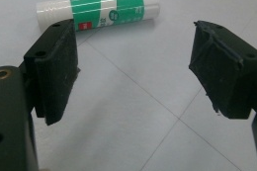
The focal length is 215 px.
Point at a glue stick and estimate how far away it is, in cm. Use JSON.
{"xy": [97, 10], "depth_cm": 16.3}
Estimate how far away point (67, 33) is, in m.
0.099
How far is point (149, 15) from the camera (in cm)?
17.7
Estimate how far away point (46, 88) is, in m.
0.081
